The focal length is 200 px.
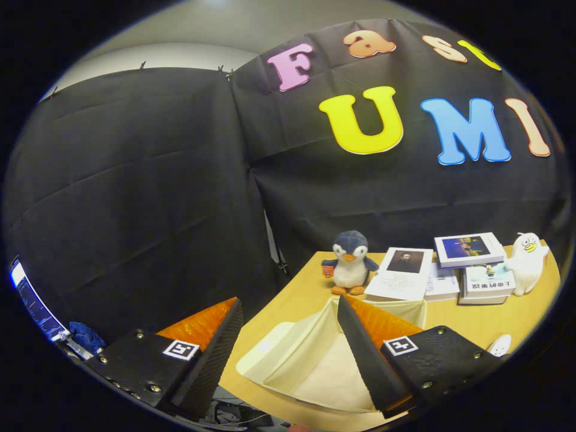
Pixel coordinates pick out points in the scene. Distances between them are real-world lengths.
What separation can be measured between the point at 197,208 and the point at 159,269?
1.158 feet

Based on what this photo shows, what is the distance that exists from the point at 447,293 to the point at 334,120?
85.3 centimetres

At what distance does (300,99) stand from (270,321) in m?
1.07

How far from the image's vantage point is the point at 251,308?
993 millimetres

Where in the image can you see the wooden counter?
[468, 324]

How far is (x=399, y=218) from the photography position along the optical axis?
0.75 m

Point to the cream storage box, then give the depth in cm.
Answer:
[312,360], 29.9 cm

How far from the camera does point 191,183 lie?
794 millimetres

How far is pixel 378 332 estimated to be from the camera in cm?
7.9

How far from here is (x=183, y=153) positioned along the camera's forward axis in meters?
0.76

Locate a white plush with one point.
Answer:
(527, 262)

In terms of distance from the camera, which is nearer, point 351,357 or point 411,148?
point 351,357

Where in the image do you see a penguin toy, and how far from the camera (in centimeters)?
[350,262], 54.5 centimeters

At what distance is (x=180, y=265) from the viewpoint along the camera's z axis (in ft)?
2.45

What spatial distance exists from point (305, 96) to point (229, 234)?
0.85 metres

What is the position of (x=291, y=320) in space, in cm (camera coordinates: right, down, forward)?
(1.2, 37.6, 53.7)

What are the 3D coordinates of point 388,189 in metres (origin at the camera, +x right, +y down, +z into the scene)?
(0.418, -0.132, 0.741)

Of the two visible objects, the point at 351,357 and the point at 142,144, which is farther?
the point at 142,144

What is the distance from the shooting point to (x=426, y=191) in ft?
2.13

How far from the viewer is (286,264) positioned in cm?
125.0

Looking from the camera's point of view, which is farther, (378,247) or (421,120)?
(378,247)
